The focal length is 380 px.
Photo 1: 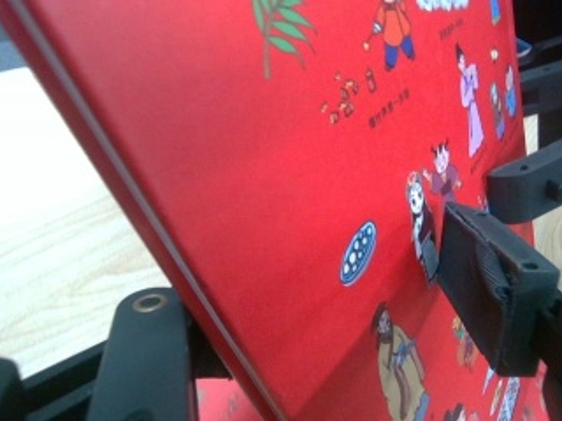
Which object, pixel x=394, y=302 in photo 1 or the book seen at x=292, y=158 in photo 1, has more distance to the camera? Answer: pixel x=394, y=302 in photo 1
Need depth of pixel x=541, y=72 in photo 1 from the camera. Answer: 6.9 inches
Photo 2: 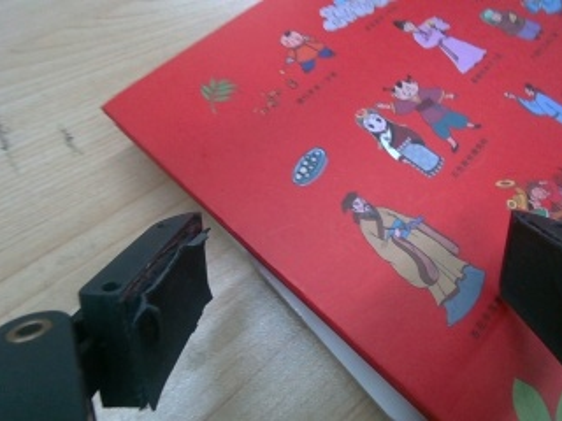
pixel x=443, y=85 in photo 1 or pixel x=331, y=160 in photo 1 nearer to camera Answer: pixel x=331, y=160 in photo 1
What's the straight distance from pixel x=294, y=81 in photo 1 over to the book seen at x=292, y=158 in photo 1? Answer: 0.5 inches
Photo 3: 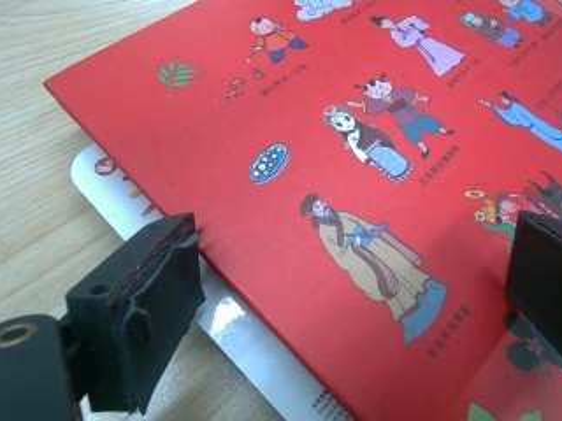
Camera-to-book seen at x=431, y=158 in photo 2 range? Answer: 4.7 inches
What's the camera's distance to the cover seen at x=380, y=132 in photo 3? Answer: 4.3 inches
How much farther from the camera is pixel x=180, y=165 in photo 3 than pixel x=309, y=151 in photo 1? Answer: 1.6 inches
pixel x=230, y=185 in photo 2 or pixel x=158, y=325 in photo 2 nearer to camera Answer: pixel x=158, y=325 in photo 2
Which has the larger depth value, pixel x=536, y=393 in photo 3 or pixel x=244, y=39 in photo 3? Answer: pixel x=244, y=39 in photo 3
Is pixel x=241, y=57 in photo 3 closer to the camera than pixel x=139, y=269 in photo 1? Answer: yes
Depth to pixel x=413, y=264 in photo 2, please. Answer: 4.1 inches
